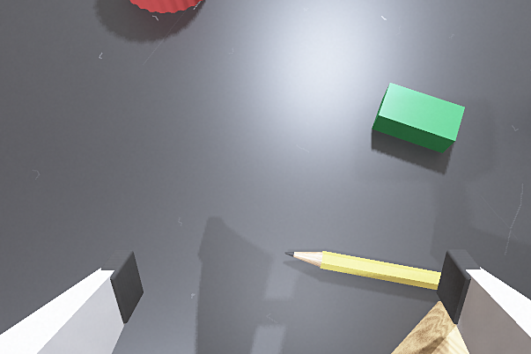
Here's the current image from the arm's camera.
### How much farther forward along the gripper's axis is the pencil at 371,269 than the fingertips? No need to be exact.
About 3 centimeters

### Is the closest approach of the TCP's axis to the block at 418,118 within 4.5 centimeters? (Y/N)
N

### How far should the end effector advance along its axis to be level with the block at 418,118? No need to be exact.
About 8 centimeters

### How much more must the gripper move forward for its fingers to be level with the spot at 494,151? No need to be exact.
About 8 centimeters

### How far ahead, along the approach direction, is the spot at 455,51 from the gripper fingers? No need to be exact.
About 12 centimeters

